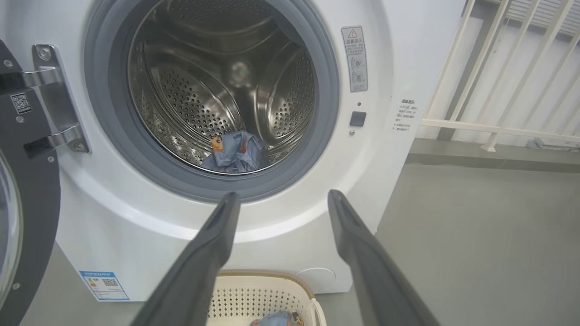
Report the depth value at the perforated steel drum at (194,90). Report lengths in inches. Around 23.5 in.
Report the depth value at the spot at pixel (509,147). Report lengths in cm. Around 152.9 cm.
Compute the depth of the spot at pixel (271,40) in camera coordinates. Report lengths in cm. Around 55.8 cm.
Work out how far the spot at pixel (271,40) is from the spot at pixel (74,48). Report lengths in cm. Around 41.4 cm.
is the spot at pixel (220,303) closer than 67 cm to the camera Yep.
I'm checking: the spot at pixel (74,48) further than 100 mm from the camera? Yep.
